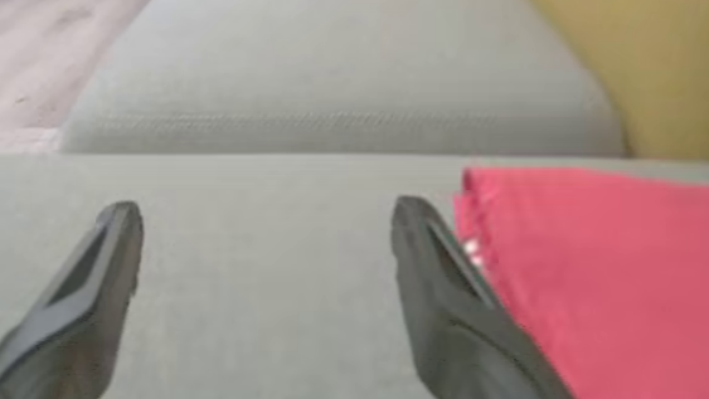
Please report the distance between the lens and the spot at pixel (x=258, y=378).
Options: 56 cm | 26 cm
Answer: 26 cm
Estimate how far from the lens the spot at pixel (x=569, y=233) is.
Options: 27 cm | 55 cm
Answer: 27 cm
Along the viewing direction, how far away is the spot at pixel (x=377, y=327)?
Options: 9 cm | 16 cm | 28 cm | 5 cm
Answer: 28 cm
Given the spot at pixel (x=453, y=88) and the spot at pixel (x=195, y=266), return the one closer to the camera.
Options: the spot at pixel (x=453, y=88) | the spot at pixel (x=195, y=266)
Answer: the spot at pixel (x=195, y=266)
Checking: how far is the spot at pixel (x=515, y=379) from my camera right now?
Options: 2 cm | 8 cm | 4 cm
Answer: 8 cm
